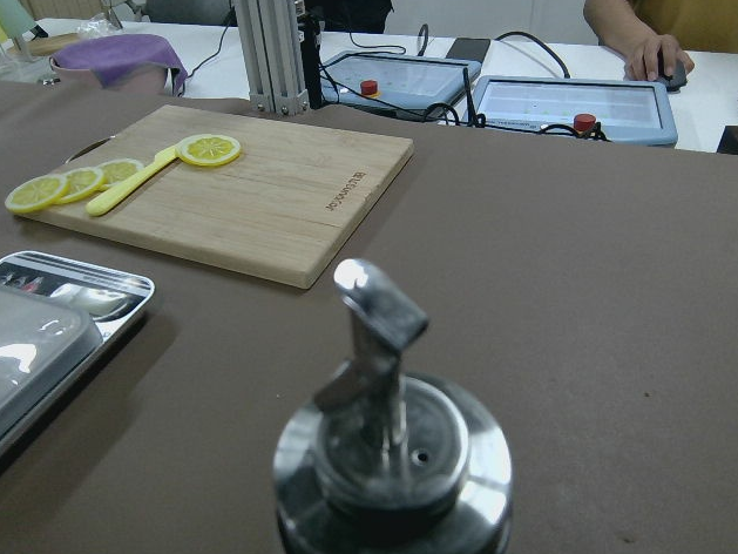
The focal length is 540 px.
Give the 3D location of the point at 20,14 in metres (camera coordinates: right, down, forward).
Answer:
(-0.753, -0.567, 1.167)

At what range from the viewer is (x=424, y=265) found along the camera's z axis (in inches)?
16.92

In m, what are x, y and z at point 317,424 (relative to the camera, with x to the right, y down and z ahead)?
(-0.012, 0.034, 0.125)

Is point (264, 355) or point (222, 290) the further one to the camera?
point (222, 290)

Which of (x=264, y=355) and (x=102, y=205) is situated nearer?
(x=264, y=355)

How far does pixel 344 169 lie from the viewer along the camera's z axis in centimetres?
52.6

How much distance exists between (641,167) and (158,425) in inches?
19.14

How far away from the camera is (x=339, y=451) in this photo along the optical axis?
0.383ft

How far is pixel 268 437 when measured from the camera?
315 millimetres

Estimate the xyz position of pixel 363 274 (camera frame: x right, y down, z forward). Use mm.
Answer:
(-1, -1, 110)

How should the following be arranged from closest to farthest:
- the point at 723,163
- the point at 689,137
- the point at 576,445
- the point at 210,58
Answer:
the point at 576,445 → the point at 723,163 → the point at 689,137 → the point at 210,58

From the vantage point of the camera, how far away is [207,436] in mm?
318

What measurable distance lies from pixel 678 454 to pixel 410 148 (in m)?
0.374

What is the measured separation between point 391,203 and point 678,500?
0.325 metres

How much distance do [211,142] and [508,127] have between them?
0.423 m

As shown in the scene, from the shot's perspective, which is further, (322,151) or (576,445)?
(322,151)

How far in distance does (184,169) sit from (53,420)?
28.6 cm

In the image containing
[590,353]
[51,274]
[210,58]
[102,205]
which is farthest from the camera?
[210,58]

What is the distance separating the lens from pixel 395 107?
2.820 ft

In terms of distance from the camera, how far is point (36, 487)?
0.976 ft

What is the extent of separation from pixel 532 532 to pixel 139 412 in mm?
235

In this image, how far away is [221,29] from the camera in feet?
4.527

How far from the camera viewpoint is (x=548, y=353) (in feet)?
1.157
